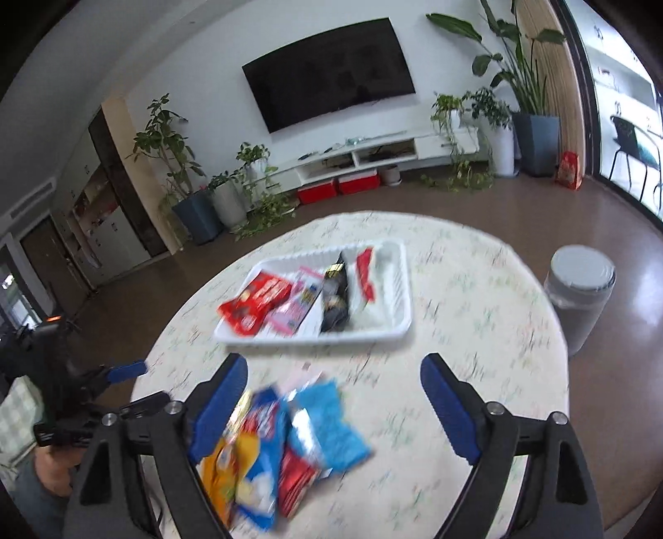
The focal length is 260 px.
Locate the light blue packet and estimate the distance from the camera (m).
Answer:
(332, 423), 0.202 m

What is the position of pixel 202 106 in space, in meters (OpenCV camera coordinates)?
(-1.289, -1.791, 1.785)

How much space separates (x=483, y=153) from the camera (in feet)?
5.180

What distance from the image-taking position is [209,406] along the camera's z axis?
0.072 meters

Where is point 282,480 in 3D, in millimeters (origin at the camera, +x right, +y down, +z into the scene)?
(-41, 159, 163)

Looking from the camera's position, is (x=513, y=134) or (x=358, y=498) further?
(x=513, y=134)

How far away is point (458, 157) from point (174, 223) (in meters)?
3.007

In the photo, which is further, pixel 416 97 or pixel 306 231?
pixel 416 97

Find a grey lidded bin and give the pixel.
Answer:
(580, 294)

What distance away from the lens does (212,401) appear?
2.97 inches

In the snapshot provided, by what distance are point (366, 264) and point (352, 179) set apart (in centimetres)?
190.9

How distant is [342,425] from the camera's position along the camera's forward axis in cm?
20.5

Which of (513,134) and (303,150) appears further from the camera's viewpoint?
(303,150)

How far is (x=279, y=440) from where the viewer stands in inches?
7.06

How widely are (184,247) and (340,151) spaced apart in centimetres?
216.5

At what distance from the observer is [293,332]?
343mm

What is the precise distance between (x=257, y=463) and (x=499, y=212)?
1.652m

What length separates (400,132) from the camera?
180.9 cm

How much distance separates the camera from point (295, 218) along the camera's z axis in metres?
2.067
